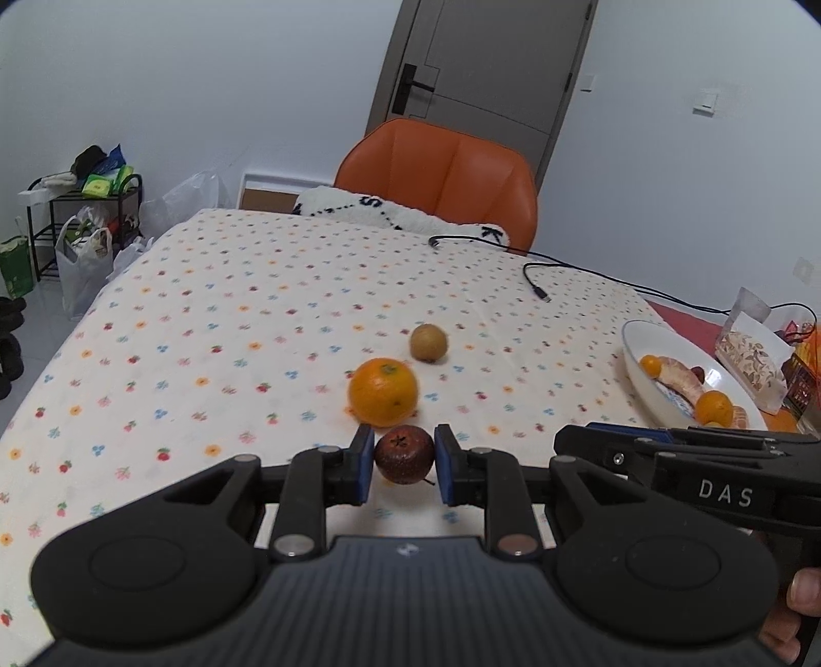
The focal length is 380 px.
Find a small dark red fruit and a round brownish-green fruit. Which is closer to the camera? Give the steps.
Small dark red fruit: at (403, 453), depth ≈ 13.7 cm
Round brownish-green fruit: at (428, 342), depth ≈ 26.6 cm
Compare the depths: 13.7 < 26.6
Closer to the camera: small dark red fruit
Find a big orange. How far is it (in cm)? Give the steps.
Position in the image: (384, 392)
Edges: (347, 393), (418, 393)
Size in the image = 418 − 347 = 71 px
Physical size ≈ 3.8 cm
Distance from the camera = focal length × physical size / size in the image = 380 × 3.8 / 71 = 20.3 cm
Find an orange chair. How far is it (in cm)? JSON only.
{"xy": [441, 174], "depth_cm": 87.0}
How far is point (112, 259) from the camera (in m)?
1.164
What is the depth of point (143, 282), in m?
0.262
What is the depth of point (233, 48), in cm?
111.2
